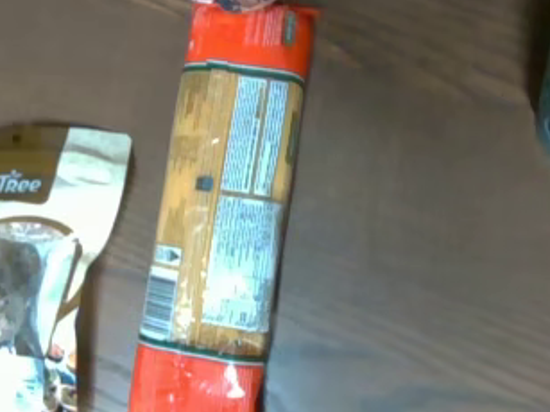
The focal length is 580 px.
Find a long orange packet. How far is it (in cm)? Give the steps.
Position in the image: (203, 332)
Opposite edges: (159, 215), (282, 232)
Size in the image = sqrt((282 - 159)^2 + (232 - 215)^2) = 124 px
Physical size ≈ 8.1 cm
Distance = focal length * physical size / size in the image = 580 * 8.1 / 124 = 37.9 cm
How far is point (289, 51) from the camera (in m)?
0.38
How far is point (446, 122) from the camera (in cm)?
39.7
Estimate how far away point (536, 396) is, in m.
0.37
